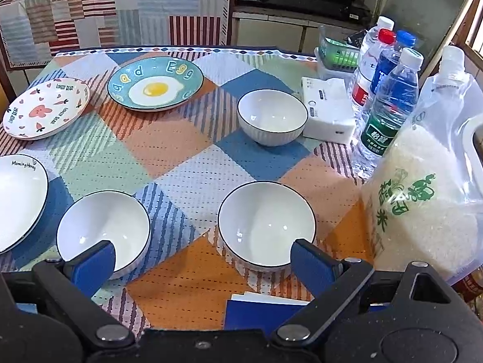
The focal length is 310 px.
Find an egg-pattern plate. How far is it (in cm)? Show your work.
Position in the image: (154, 83)
Edge pixels: (107, 83), (202, 83)
Size in the image = 202 − 107 = 95 px
Physical size ≈ 19.7 cm
Distance = focal length × physical size / size in the image = 310 × 19.7 / 95 = 64.3 cm
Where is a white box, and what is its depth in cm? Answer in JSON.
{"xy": [330, 116], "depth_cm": 49.2}
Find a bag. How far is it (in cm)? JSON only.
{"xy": [433, 208], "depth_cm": 25.8}
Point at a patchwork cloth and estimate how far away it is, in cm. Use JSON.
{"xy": [127, 7], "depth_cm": 130.8}
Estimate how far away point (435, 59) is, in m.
0.639
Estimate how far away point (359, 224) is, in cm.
40.8
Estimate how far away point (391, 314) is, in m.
0.056
